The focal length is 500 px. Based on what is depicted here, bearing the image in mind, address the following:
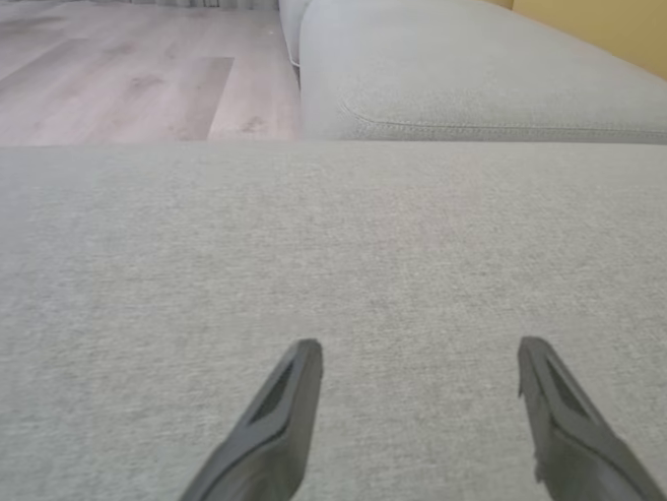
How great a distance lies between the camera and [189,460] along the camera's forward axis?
0.14 meters

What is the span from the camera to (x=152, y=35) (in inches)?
100.92

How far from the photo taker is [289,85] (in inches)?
75.07

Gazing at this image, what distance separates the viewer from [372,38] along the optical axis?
2.639 feet

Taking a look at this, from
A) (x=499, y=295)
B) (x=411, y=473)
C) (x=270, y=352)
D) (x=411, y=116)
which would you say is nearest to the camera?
(x=411, y=473)

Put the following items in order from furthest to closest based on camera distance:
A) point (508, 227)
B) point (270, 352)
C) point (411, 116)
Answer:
point (411, 116) > point (508, 227) > point (270, 352)

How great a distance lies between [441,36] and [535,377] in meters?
0.79

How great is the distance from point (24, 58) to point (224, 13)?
4.469 feet

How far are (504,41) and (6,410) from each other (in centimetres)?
80.3

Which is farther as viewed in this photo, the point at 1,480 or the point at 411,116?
the point at 411,116

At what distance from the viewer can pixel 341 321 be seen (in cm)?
18.5

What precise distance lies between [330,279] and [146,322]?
2.71 inches

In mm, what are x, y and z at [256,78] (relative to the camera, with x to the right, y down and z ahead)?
(-269, -616, 1957)

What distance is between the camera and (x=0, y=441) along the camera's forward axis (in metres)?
0.15

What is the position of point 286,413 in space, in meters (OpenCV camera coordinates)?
(-0.008, 0.027, 0.082)

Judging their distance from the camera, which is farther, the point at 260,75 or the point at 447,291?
the point at 260,75

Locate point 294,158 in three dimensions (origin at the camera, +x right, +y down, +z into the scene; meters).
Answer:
(-0.023, -0.058, 0.333)

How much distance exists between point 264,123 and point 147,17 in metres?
1.82

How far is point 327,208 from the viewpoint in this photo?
0.26 metres

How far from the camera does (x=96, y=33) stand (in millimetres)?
2559

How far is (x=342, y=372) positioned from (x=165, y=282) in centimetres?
8.7

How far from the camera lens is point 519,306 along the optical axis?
7.42 inches

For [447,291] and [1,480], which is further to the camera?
[447,291]
